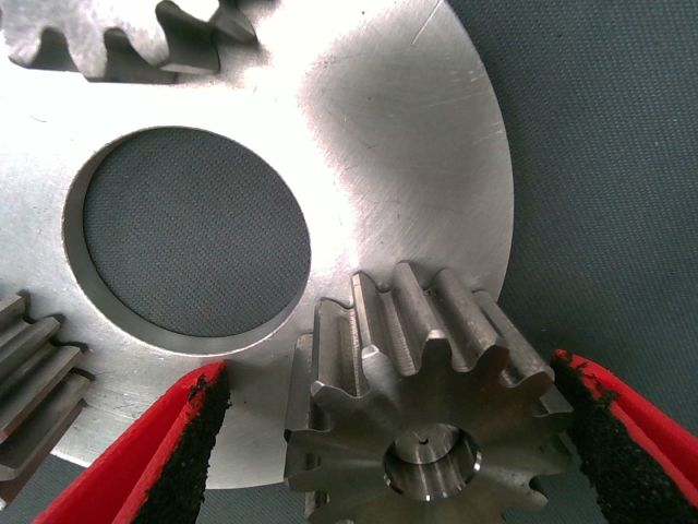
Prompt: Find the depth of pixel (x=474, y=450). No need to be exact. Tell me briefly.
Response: About 77 mm from the camera.

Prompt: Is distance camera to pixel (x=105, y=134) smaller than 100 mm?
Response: yep

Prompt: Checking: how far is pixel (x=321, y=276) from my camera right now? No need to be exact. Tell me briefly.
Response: Pixel (x=321, y=276) sits about 92 mm away.

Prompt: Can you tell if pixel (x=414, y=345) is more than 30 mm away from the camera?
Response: yep

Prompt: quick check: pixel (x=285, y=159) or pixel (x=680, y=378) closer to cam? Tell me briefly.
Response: Pixel (x=285, y=159) is closer.

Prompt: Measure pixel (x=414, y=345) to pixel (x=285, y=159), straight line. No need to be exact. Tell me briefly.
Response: ~43 mm

